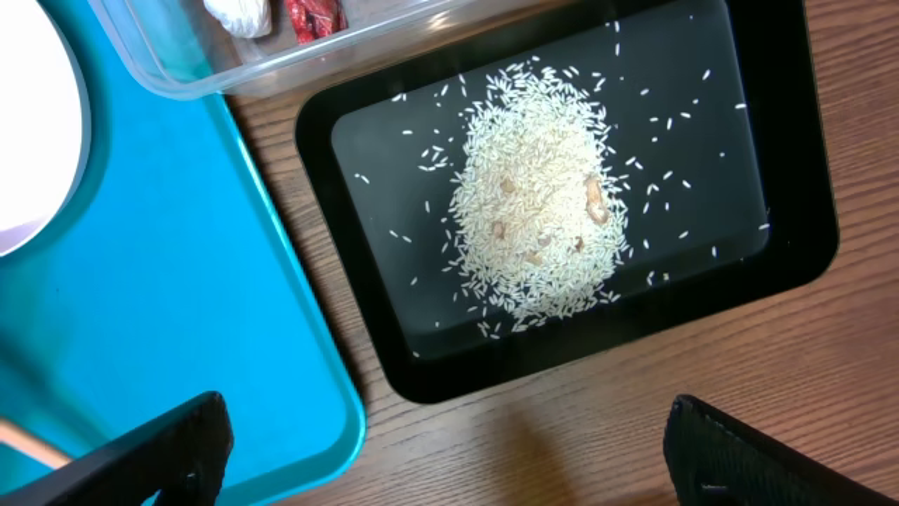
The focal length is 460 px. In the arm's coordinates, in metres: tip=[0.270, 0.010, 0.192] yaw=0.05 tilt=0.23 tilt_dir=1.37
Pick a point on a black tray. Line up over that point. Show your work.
Black tray: pixel (760, 184)
Where the gripper would land: (430, 241)
Gap right in the picture ≈ 0.209 m
Gap up in the picture ≈ 0.036 m
Picture right, in the arm's axes = (cos(yaw), sin(yaw)) = (cos(0.05), sin(0.05)) = (0.999, 0.050)
Picture up, in the arm's axes = (-sin(yaw), cos(yaw)) = (-0.050, 0.999)
Move = gap right * picture right + gap up * picture up = 0.209 * (0.999, 0.050) + 0.036 * (-0.050, 0.999) = (0.207, 0.046) m
Target = tip + move = (0.270, 0.010) + (0.207, 0.046) = (0.477, 0.056) m
Length of the move = sqrt(0.207^2 + 0.046^2) = 0.212 m
Lined up already (within 0.02 m)? 0.212 >= 0.02, so no
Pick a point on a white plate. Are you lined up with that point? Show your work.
White plate: pixel (45, 117)
Where the gripper would land: (430, 241)
Gap right in the picture ≈ -0.224 m
Gap up in the picture ≈ 0.075 m
Picture right, in the arm's axes = (cos(yaw), sin(yaw)) = (cos(0.05), sin(0.05)) = (0.999, 0.050)
Picture up, in the arm's axes = (-sin(yaw), cos(yaw)) = (-0.050, 0.999)
Move = gap right * picture right + gap up * picture up = -0.224 * (0.999, 0.050) + 0.075 * (-0.050, 0.999) = (-0.228, 0.064) m
Target = tip + move = (0.270, 0.010) + (-0.228, 0.064) = (0.042, 0.074) m
Length of the move = sqrt((-0.228)^2 + 0.064^2) = 0.237 m
Lined up (within 0.02 m)? 0.237 >= 0.02, so no
